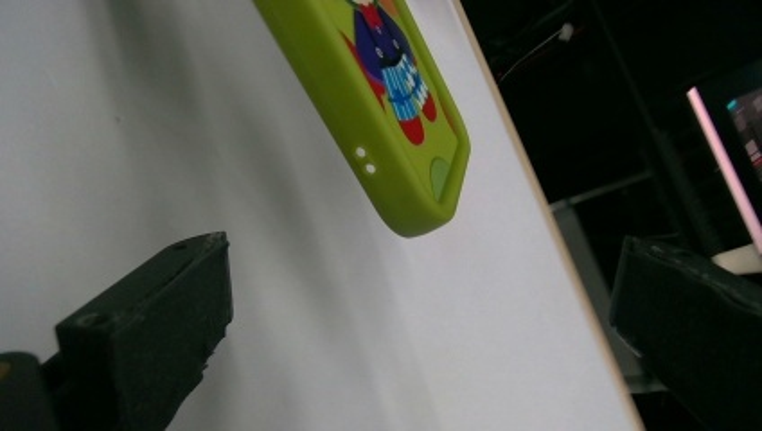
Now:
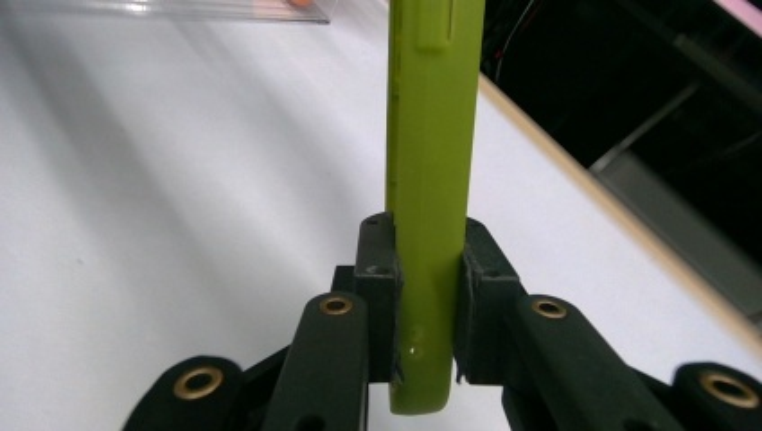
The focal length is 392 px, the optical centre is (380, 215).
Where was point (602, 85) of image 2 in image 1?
[577, 141]
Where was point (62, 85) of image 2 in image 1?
out of view
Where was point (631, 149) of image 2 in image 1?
[575, 208]
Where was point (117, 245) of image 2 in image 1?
[152, 110]
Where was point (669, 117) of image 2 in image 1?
[617, 192]
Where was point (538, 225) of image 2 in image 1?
[507, 243]
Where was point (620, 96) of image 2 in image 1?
[587, 157]
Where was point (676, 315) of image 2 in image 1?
[582, 357]
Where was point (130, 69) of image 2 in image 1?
out of view
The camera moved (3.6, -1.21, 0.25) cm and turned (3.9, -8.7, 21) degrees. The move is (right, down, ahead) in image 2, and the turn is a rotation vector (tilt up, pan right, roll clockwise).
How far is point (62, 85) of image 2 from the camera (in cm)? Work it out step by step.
Same point in image 1: out of view, so can't triangulate
Estimated depth ≈ 18.6 cm
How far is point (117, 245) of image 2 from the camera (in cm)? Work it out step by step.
Same point in image 1: (152, 110)
Lens distortion: small
Without the rotation = (152, 110) rotated by (-3.9, 8.7, -21) degrees = (211, 215)
Shift in x = 211 − 117 = 94 px
Pixels from centre = 211 − 380 = -169 px
Depth = (focal length × move right − pixels from centre × move ahead) ÷ shift = (392 × 3.6 − (-169) × 0.25) ÷ 94 = (1411.2 − (-42.25)) ÷ 94 = 1453.45 ÷ 94 = 15.5 cm
